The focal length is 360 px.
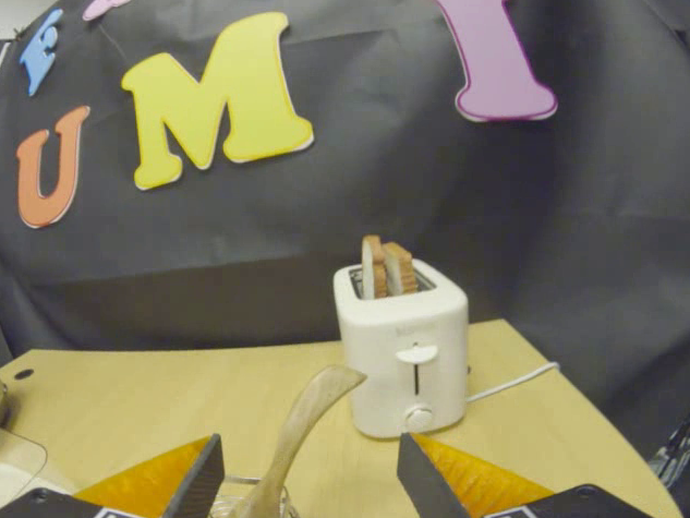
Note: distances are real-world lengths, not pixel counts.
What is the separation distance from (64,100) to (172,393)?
83.0 centimetres

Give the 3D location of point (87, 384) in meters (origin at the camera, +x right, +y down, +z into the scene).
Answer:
(-0.468, 0.244, 0.490)

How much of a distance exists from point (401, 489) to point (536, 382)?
25.1 cm

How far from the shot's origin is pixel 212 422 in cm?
38.4

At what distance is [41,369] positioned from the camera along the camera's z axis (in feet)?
1.824

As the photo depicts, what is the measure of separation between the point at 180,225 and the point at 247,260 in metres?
0.150

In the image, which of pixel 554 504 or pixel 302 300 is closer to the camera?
pixel 554 504

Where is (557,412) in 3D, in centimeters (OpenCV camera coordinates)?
(25.2, 18.4, 32.2)

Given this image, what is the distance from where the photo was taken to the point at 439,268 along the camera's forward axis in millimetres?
563

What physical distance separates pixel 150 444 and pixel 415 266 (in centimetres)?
41.8

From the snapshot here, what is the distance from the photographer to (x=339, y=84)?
0.497 m

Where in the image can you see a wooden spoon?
[290, 452]

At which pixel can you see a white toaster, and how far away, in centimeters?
[406,348], 31.8 centimeters

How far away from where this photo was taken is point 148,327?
2.143ft

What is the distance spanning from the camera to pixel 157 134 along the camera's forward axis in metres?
0.567

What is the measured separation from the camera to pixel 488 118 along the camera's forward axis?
1.538 feet

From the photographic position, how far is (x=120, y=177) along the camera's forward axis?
59.9 centimetres

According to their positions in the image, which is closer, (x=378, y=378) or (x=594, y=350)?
(x=378, y=378)

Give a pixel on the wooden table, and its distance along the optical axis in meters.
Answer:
(157, 397), 0.448 meters

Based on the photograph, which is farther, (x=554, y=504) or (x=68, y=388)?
(x=68, y=388)
